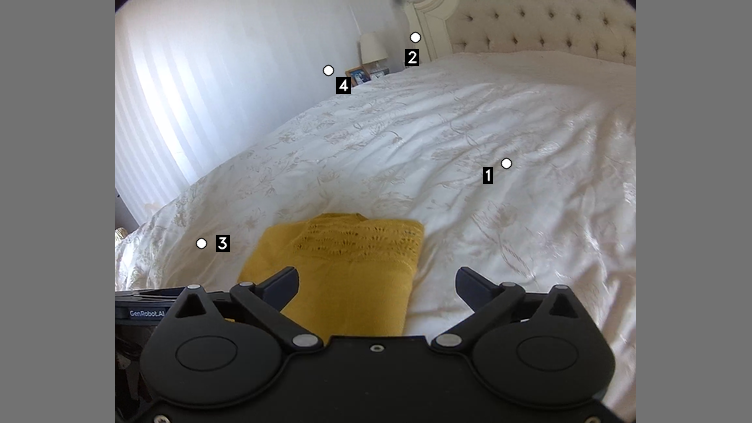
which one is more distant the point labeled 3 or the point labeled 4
the point labeled 4
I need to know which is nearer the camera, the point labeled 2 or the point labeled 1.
the point labeled 1
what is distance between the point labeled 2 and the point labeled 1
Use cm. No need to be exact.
148 centimetres
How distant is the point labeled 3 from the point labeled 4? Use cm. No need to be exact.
164 centimetres
